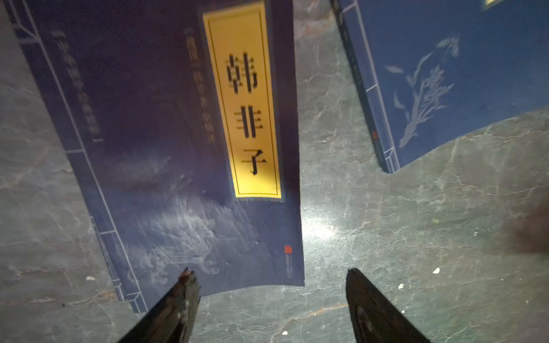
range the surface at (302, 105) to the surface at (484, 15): 12.7 centimeters.
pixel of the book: (166, 148)
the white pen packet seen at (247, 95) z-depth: Not in this picture.
